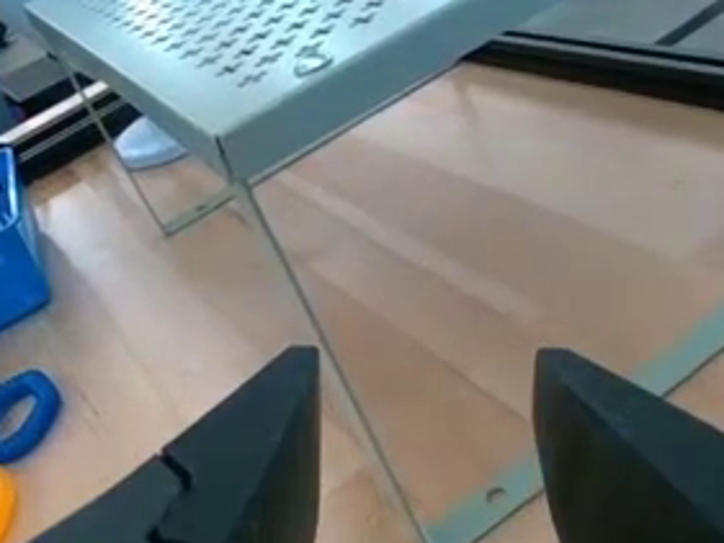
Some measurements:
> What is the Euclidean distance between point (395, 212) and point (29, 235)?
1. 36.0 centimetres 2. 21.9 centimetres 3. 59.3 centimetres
2
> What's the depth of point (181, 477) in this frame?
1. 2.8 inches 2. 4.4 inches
1
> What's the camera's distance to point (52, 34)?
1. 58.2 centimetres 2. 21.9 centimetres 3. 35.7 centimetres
3
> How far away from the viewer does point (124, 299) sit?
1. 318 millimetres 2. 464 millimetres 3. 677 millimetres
2
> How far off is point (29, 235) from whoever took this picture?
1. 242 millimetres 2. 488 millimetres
2
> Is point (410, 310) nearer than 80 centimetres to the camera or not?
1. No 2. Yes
2
